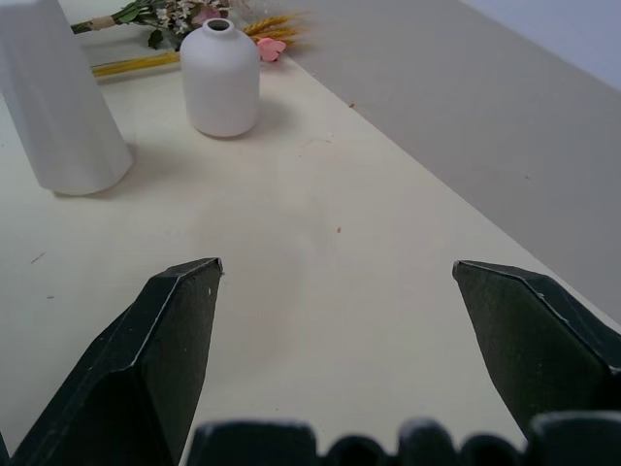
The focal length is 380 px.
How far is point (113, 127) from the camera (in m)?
0.280
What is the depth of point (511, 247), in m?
0.337
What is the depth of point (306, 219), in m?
0.317
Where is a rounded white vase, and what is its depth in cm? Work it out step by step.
Location: (218, 53)
Edge pixels: (182, 77), (258, 77)
Size in pixels = 258 − 182 = 76 px
Actual size ≈ 6.4 cm
Distance = focal length × actual size / size in pixels = 380 × 6.4 / 76 = 32.0 cm
